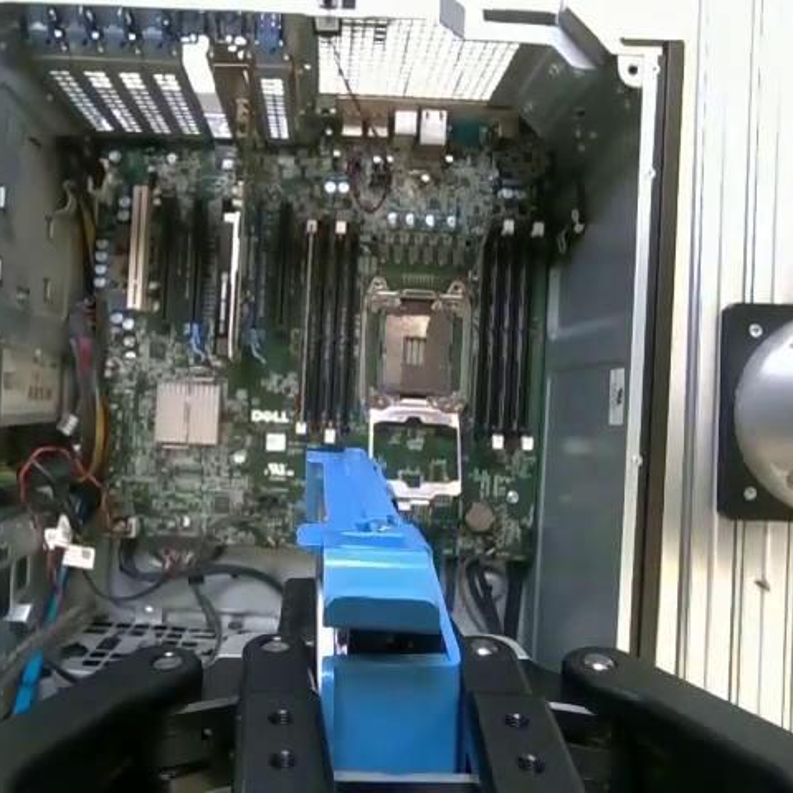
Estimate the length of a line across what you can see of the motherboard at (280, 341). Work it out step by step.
Actual span ≈ 30.8 cm
Opposite edges: (106, 341), (541, 341)
Apparent span = 541 - 106 = 435 px
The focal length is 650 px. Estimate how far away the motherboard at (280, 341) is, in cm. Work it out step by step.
Depth = focal length * actual span / apparent span = 650 * 30.8 / 435 = 46.0 cm
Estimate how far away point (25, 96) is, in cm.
35.9
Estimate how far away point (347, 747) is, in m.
0.096
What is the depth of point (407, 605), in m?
0.103
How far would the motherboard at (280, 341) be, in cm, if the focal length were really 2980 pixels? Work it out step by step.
Depth = focal length * actual span / apparent span = 2980 * 30.8 / 435 = 211.0 cm
